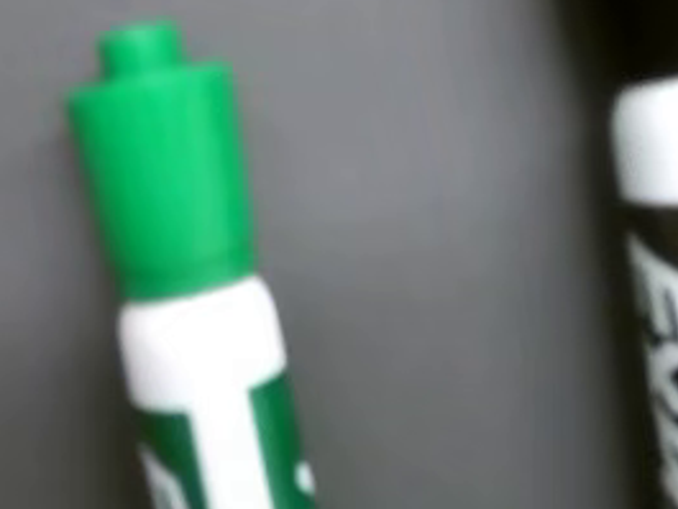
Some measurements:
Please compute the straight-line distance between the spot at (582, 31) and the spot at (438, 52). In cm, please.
They're about 1.5 centimeters apart.
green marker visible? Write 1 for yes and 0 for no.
1
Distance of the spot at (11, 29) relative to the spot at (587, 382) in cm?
roughly 8.0 centimeters
